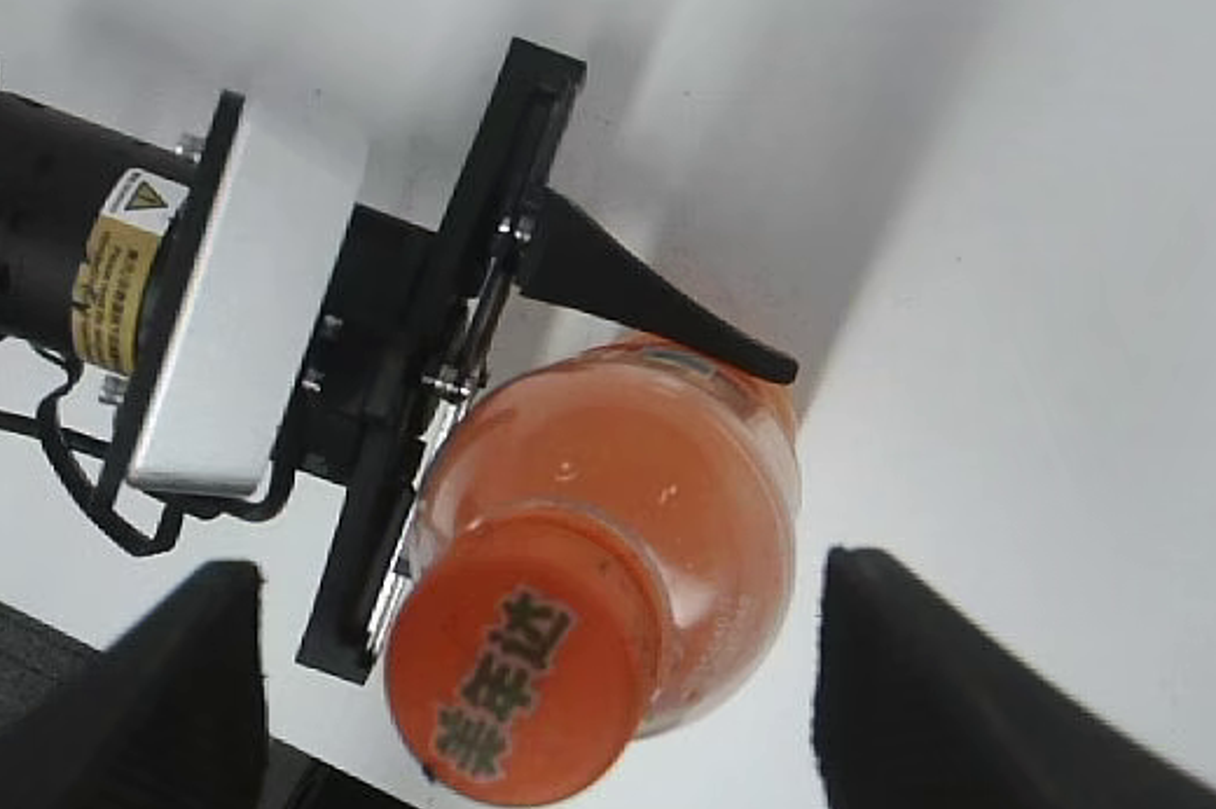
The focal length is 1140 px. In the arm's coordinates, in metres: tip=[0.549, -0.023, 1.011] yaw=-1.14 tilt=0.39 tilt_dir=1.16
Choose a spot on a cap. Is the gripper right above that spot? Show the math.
Cap: pixel (522, 686)
Going straight down, the gripper lands at: (543, 645)
Error right in the image ≈ -0.002 m
Error up in the image ≈ -0.005 m
Image right, in the arm's axes = (cos(yaw), sin(yaw)) = (cos(-1.14), sin(-1.14)) = (0.418, -0.909)
Image up, in the arm's axes = (-sin(yaw), cos(yaw)) = (0.909, 0.418)
Move = error right × image right + error up × image up = -0.002 × (0.418, -0.909) + (-0.005) × (0.909, 0.418) = (-0.005, 0.000) m
Target = tip + move = (0.549, -0.023) + (-0.005, 0.000) = (0.544, -0.023) m
Length of the move = √((-0.005)² + 0.000²) = 0.005 m
Lined up (within 0.02 m)? 0.005 < 0.02, so yes
